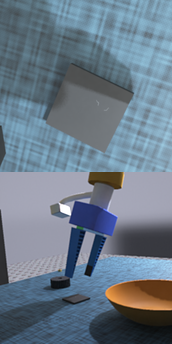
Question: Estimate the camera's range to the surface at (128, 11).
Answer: 186 mm.

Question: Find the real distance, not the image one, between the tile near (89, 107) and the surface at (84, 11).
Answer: 63 mm.

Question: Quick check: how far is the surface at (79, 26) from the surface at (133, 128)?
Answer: 77 mm.

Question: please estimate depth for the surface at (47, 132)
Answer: 213 mm.

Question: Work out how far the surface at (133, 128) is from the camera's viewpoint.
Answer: 198 mm.

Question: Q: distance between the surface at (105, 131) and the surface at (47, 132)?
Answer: 44 mm.

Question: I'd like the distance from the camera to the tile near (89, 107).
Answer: 198 mm.

